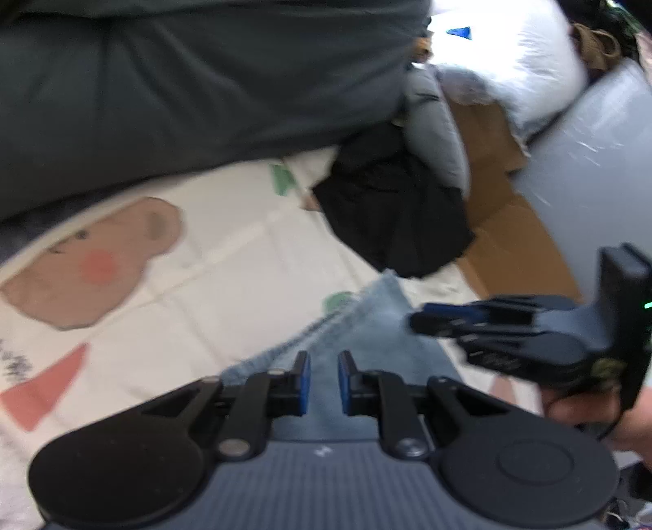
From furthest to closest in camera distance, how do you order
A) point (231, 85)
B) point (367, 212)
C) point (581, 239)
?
point (581, 239) → point (367, 212) → point (231, 85)

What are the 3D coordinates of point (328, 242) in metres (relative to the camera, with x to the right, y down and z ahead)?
(0.006, -0.049, 0.370)

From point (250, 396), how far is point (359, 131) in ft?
1.37

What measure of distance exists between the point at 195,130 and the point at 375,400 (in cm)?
29.8

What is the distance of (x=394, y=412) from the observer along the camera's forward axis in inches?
2.89

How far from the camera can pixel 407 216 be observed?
41.6cm

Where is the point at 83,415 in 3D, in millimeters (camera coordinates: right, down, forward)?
(-178, 98, 152)

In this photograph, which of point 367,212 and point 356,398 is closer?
point 356,398

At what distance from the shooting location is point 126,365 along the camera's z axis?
0.19 metres

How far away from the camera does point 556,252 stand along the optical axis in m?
0.55

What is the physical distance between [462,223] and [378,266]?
0.18 metres

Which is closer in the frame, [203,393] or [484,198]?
[203,393]

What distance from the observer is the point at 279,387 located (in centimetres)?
9.6

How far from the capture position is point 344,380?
10.9 cm

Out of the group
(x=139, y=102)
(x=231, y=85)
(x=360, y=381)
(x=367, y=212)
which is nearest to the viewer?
(x=360, y=381)

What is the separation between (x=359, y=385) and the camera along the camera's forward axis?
0.10 m

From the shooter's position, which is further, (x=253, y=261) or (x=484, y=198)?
(x=484, y=198)

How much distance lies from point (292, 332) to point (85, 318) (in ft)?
0.64

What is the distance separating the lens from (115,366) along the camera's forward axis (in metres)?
0.19

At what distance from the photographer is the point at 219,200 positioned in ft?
1.05

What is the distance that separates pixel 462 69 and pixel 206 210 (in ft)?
1.86

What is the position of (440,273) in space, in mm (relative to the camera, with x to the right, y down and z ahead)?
(202, -16, 497)

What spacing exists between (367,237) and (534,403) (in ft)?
1.80
